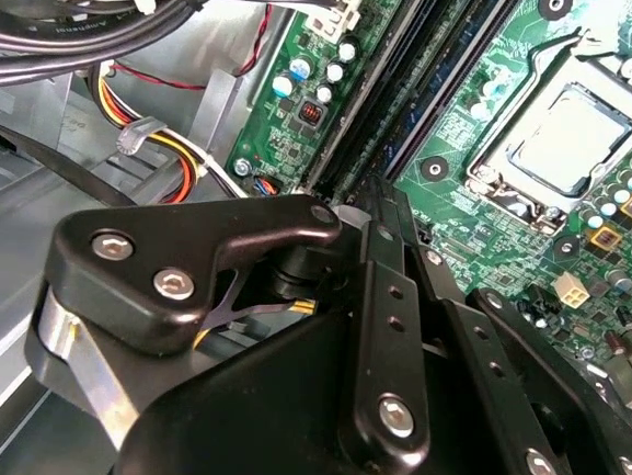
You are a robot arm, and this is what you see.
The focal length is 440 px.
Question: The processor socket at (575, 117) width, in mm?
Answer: It's about 52 mm across.

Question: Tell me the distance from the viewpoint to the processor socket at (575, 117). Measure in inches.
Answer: Roughly 6.6 in.

